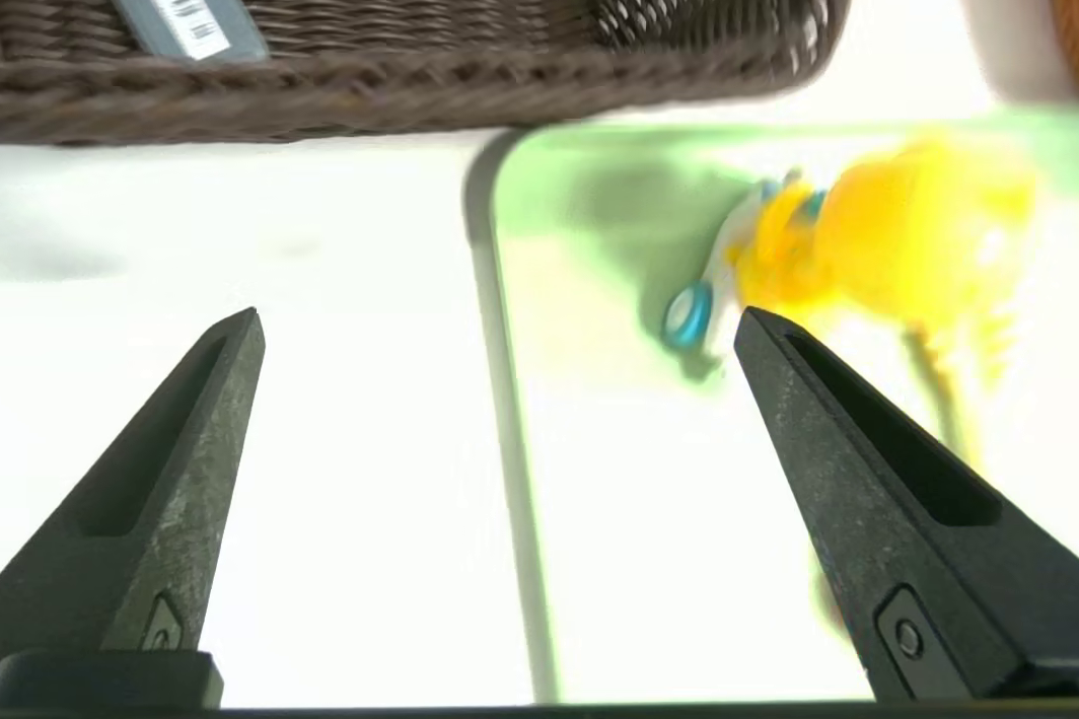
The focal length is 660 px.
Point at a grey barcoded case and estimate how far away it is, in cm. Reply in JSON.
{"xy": [187, 20], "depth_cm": 22.3}
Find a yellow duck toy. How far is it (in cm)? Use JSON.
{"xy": [877, 241], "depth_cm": 18.3}
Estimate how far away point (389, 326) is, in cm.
25.6
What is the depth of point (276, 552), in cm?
23.7
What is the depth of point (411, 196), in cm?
26.6
